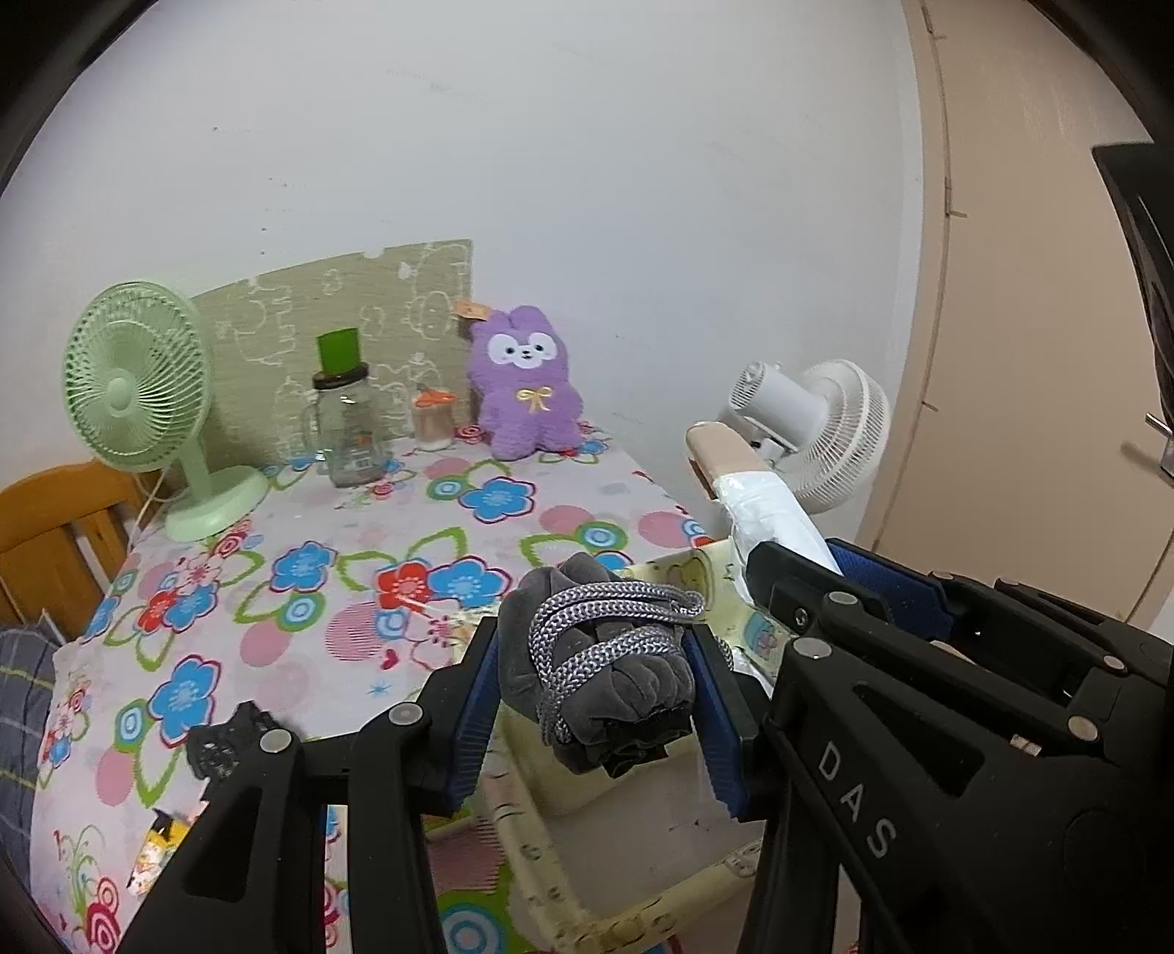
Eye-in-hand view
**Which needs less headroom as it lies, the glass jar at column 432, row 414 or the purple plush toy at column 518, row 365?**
The glass jar.

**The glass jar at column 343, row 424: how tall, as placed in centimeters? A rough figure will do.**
13 cm.

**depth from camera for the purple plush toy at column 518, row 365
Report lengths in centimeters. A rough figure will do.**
55 cm.

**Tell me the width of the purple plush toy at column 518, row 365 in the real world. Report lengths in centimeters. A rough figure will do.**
12 cm.

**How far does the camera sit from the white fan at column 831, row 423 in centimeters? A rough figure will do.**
66 cm.

